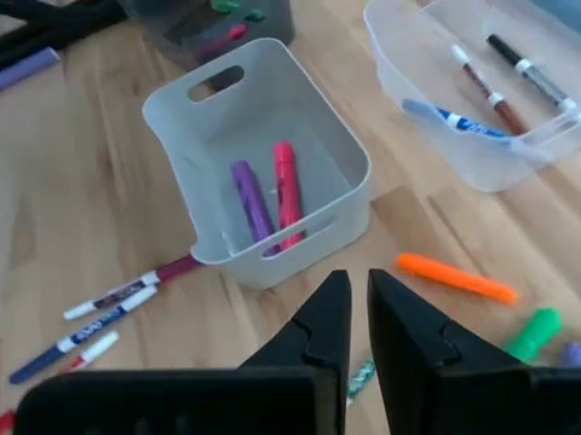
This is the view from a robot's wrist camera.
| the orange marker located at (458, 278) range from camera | 28.1 centimeters |
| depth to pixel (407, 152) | 35.9 centimeters |
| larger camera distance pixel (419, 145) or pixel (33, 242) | pixel (33, 242) |
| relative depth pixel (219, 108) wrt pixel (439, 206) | 6.8 centimeters |
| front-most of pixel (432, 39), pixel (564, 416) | pixel (564, 416) |
